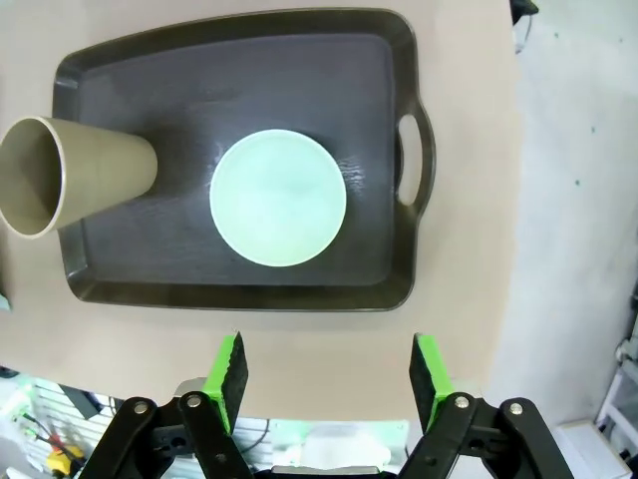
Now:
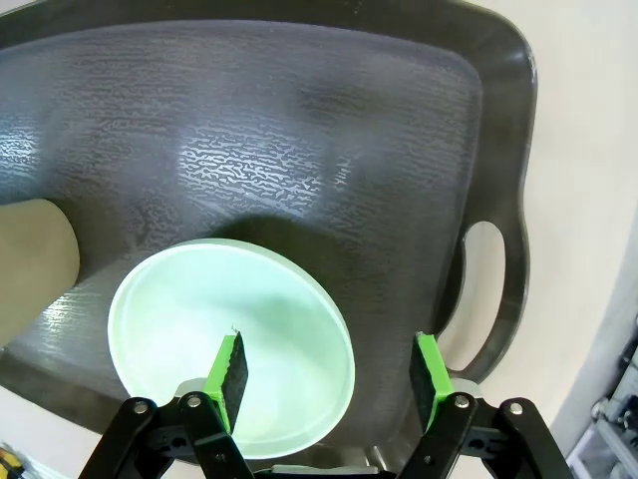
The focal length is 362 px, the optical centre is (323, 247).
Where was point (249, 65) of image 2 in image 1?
[268, 58]
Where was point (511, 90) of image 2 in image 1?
[403, 44]
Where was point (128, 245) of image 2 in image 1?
[207, 166]
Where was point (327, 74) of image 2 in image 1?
[308, 56]
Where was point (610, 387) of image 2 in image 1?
[628, 328]
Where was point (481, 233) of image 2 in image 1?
[406, 121]
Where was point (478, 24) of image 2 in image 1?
[378, 15]
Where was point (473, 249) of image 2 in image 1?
[404, 132]
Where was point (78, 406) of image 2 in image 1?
[166, 297]
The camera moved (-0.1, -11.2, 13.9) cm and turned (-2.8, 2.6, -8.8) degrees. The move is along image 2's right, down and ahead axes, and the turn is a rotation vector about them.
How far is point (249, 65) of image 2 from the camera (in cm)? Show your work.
Same point in image 1: (268, 58)
Lens distortion: too large to triangulate
Estimated depth ≈ 16.0 cm
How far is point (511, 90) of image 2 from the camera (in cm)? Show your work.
Same point in image 1: (403, 44)
Lens distortion: too large to triangulate
Estimated depth ≈ 14.6 cm
